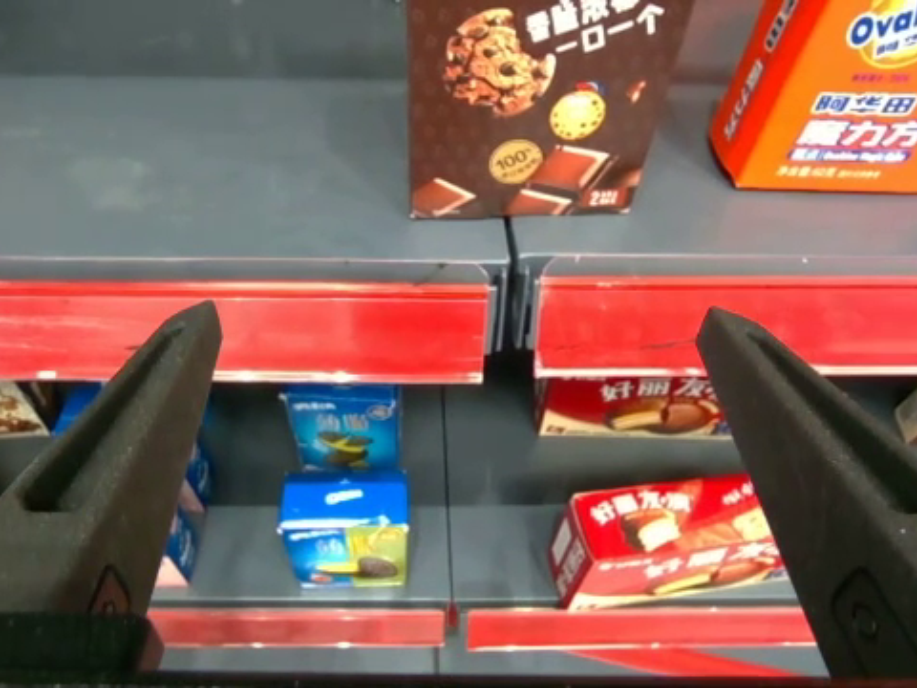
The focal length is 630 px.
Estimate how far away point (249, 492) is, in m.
0.56
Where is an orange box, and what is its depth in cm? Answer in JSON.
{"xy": [877, 104], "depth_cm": 22.1}
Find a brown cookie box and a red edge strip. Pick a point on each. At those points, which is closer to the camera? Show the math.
Brown cookie box: pixel (539, 75), depth ~ 19.8 cm
Red edge strip: pixel (862, 323), depth ~ 22.8 cm
Depths: 19.8 < 22.8
Closer to the camera: brown cookie box
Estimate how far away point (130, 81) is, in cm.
31.5
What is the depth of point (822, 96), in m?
0.22
